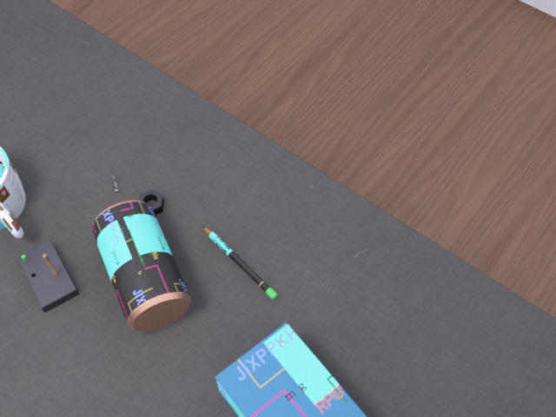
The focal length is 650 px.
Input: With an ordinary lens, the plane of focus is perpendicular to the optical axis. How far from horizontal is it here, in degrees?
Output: 31
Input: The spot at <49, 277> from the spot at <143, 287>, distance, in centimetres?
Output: 12.7
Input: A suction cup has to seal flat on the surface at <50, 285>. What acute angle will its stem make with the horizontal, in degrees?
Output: 90
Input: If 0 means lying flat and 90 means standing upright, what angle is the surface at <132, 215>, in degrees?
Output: 19
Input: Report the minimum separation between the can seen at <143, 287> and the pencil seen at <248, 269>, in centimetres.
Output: 5.0
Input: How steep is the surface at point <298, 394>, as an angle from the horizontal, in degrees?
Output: 0
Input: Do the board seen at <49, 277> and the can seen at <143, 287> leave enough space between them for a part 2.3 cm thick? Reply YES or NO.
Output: YES
